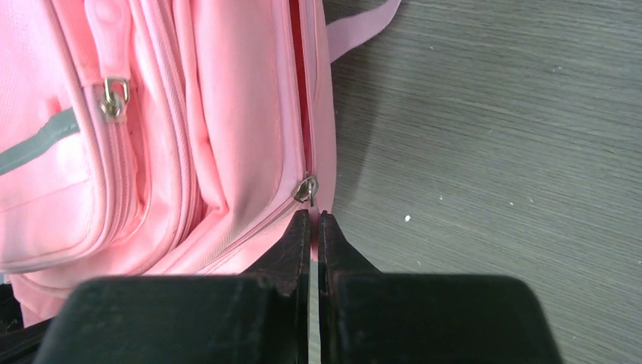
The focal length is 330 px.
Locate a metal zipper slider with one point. (306,189)
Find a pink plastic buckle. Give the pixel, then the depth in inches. No pink plastic buckle visible.
